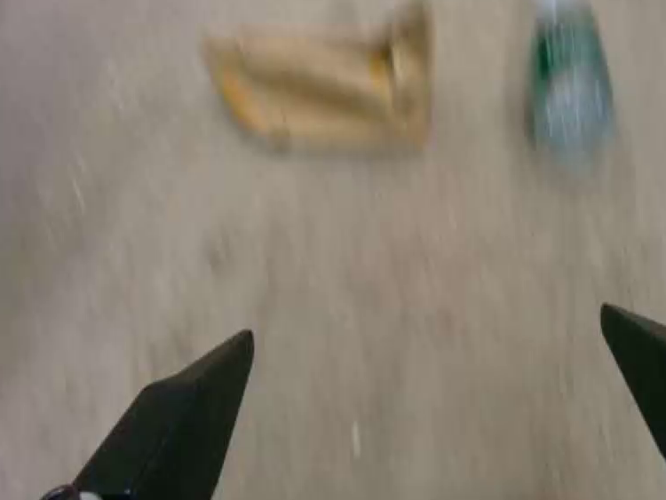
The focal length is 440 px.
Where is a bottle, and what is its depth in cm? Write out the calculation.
Position in the image: (570, 80)
Endpoints: (530, 61), (604, 59)
Span in the image = √((604 − 530)² + (61 − 59)²) = 74 px
Physical span ≈ 5.3 cm
Depth = focal length × physical span ÷ span in the image = 440 × 5.3 ÷ 74 = 31.5 cm
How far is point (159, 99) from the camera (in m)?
0.372
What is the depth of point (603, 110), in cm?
32.2
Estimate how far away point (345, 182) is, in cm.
34.5
